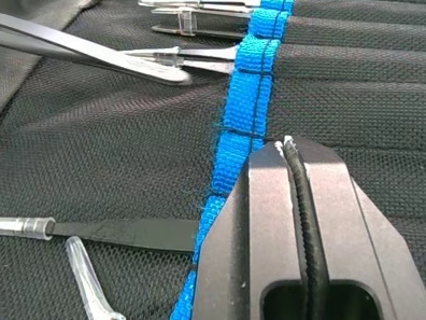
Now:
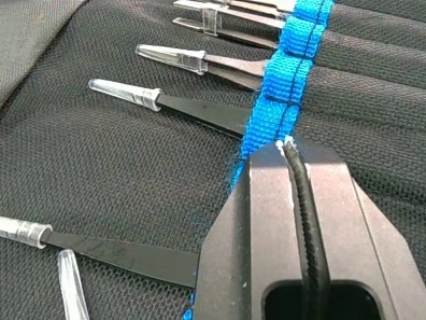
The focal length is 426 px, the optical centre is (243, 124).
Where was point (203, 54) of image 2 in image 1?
[178, 49]
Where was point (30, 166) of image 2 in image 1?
[27, 164]
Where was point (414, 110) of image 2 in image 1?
[371, 68]
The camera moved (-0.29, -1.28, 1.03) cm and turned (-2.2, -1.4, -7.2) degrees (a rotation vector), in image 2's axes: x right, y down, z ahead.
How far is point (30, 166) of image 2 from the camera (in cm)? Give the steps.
Same point in image 1: (27, 164)
Lens distortion: small
Corrected for the turn = (27, 164) rotated by (2.2, 1.4, 7.2) degrees = (38, 121)
Shift in y = 121 - 166 = -45 px
Pixels from centre = 121 - 124 = -3 px
Depth = (focal length * move down - pixels from centre * move ahead) / shift = (426 * (-1.28) - (-3) * 1.03) / (-45) = (-545.28 - (-3.09)) / (-45) = -542.19 / (-45) = 12.0 cm
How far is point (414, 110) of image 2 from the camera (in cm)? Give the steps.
Same point in image 1: (371, 68)
Lens distortion: small
Corrected for the turn = (371, 68) rotated by (2.2, 1.4, 7.2) degrees = (390, 68)
Shift in y = 68 - 110 = -42 px
Pixels from centre = 68 - 124 = -56 px
Depth = (focal length * move down - pixels from centre * move ahead) / shift = (426 * (-1.28) - (-56) * 1.03) / (-42) = (-545.28 - (-57.68)) / (-42) = -487.6 / (-42) = 11.6 cm
